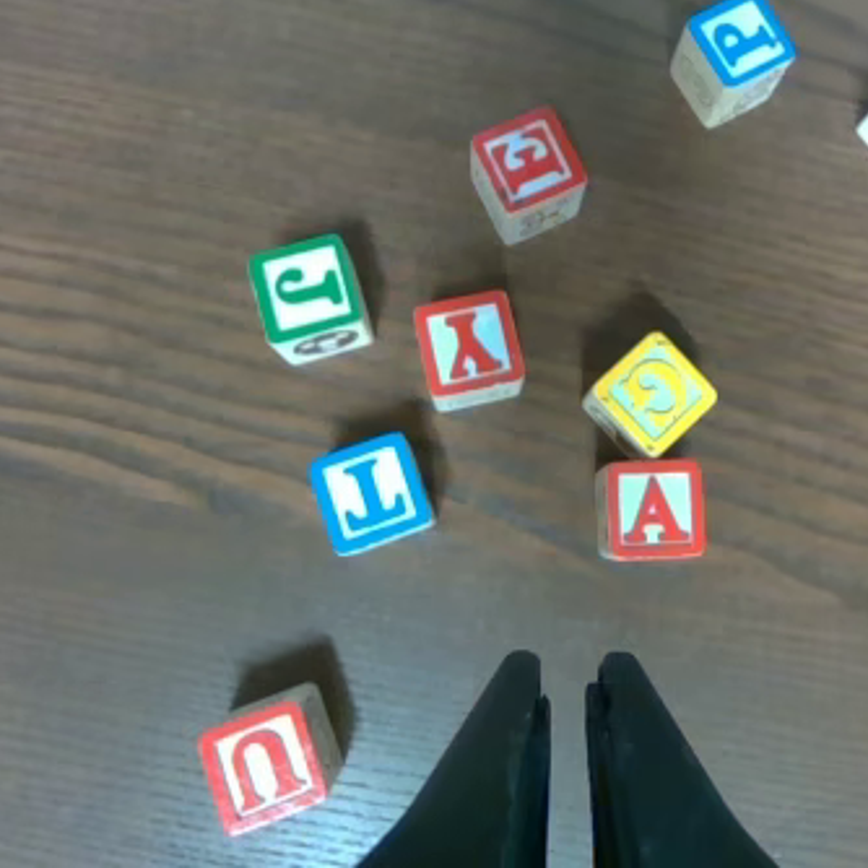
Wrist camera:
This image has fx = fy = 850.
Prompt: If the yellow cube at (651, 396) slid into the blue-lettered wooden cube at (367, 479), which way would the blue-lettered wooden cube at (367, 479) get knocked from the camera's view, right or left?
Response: Left

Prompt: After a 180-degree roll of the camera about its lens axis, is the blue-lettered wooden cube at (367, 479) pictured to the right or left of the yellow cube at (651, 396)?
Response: Right

